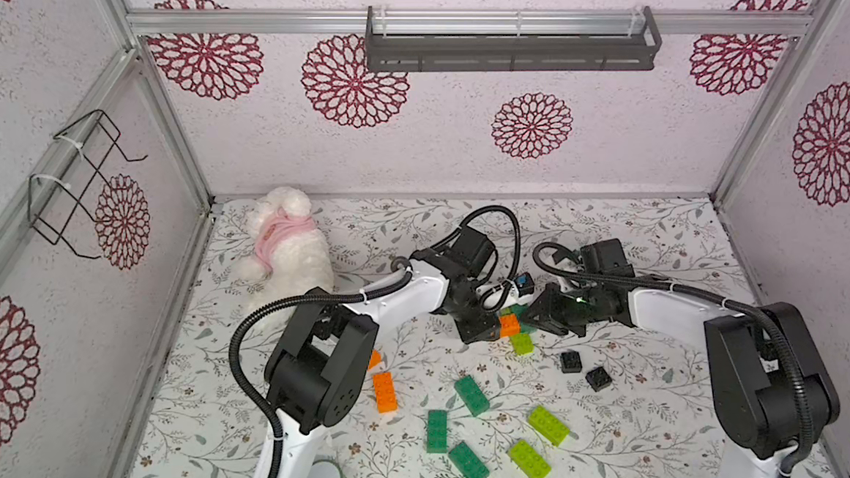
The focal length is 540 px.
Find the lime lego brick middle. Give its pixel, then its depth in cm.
(544, 422), 89.3 cm
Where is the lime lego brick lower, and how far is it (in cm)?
(532, 462), 84.9 cm
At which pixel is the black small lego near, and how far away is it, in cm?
(599, 379), 94.1 cm
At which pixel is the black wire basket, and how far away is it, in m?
(50, 204), 0.736 m
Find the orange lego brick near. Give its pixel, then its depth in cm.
(387, 402), 91.6 cm
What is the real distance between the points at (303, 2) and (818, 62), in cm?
91.7
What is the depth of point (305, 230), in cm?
104.6
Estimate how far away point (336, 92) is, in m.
1.073
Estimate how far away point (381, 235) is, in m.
1.170
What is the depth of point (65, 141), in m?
0.794
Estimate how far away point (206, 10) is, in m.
0.943
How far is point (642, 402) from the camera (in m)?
0.929
